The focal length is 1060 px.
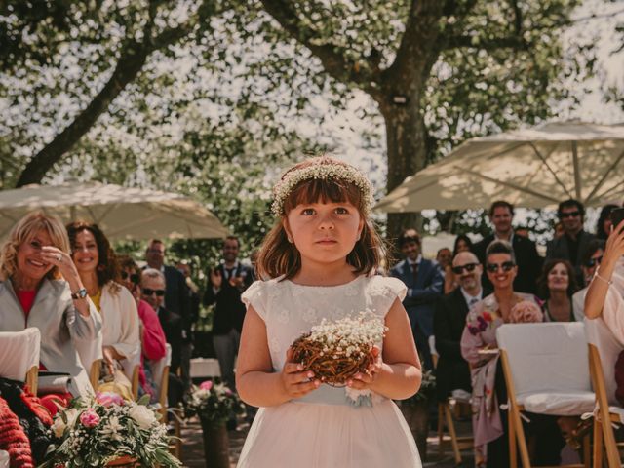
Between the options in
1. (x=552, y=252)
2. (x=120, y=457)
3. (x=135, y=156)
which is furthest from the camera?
(x=135, y=156)

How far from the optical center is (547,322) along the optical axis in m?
8.22

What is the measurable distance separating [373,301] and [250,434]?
2.06 ft

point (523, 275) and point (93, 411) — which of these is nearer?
point (93, 411)

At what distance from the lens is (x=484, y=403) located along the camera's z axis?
794 centimetres

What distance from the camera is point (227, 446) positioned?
362 inches

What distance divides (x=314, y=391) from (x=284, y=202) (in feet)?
2.16

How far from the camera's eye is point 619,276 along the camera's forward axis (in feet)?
20.1

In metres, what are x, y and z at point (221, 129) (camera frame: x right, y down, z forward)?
(-1.54, -1.79, 18.16)

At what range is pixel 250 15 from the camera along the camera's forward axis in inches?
631

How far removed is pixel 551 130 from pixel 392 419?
283 inches

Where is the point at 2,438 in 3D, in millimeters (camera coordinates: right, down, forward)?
(-1520, 1003, 5211)

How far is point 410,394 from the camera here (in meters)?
3.44

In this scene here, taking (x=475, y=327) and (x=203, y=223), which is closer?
(x=475, y=327)

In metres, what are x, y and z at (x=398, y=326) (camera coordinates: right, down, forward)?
(0.29, 0.31, 3.56)

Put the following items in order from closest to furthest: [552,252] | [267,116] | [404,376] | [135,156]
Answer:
1. [404,376]
2. [552,252]
3. [267,116]
4. [135,156]

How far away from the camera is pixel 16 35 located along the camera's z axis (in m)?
15.4

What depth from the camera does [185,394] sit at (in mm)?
10039

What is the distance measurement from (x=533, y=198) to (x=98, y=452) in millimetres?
7496

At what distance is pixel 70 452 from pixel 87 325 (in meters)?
1.37

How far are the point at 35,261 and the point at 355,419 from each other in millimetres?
3635

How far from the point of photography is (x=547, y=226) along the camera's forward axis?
31.1m

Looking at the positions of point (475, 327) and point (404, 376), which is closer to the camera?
point (404, 376)
